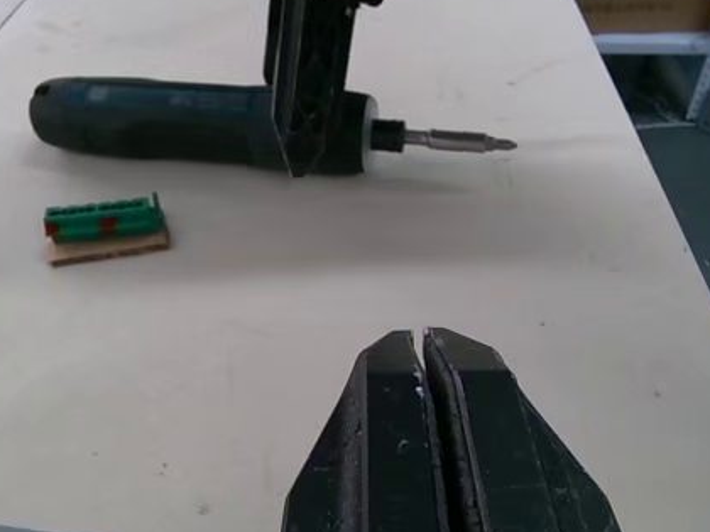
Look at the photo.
Prompt: How far off is the spot at (152, 235) from whoever took this picture? Use m.
Response: 0.285m

Prompt: How far apart, point to point, are the spot at (152, 235) and the spot at (120, 259)? Use m.
Response: 0.017m

Prompt: Along the viewing direction, how far away is the spot at (276, 350)? Use m.
Response: 0.244m

Prompt: Where along the depth axis is the spot at (180, 487), counting from the camera? Use m.
Response: 0.204m

Prompt: Compare the depth of the spot at (479, 406) and the spot at (372, 309). Which is farther?
Response: the spot at (372, 309)

Prompt: What's the depth of the spot at (120, 259) in this frame? Use m.
Response: 0.282m

